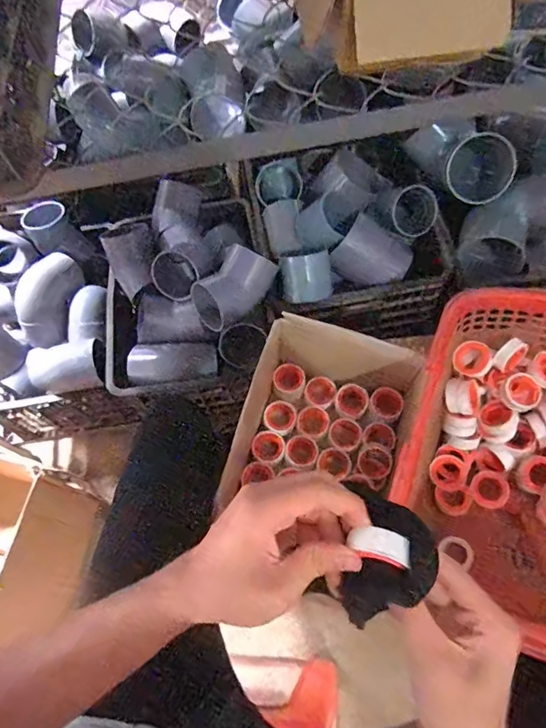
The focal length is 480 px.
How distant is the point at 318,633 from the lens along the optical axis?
3.335 feet

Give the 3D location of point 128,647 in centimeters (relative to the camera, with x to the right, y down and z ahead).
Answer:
(-10.2, 20.1, 34.2)

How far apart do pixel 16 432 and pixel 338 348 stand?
30.81 inches

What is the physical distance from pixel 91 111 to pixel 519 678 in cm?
131.9

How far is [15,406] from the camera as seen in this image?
1003 millimetres

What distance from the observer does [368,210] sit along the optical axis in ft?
3.07

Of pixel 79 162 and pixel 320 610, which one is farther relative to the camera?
pixel 79 162

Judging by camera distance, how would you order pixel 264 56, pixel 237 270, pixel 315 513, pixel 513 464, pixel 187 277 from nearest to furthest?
1. pixel 315 513
2. pixel 513 464
3. pixel 237 270
4. pixel 187 277
5. pixel 264 56

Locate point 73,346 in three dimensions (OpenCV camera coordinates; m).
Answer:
(-0.394, -0.034, 0.955)

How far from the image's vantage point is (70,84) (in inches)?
44.02

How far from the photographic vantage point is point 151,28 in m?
1.22

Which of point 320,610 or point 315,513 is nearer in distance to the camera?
point 315,513

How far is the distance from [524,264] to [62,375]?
935mm

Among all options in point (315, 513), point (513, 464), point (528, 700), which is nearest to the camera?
point (315, 513)

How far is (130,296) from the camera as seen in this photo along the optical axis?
0.98 m

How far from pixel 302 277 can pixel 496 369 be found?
0.37 m

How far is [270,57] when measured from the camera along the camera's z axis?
1094 mm

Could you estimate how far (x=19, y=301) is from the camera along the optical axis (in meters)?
0.99

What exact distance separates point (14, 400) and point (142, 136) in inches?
28.51

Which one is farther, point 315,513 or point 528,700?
point 528,700

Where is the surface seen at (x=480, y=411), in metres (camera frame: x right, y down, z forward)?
(0.327, 0.075, 0.762)

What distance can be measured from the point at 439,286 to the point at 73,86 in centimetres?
95.8

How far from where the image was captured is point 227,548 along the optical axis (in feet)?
1.08
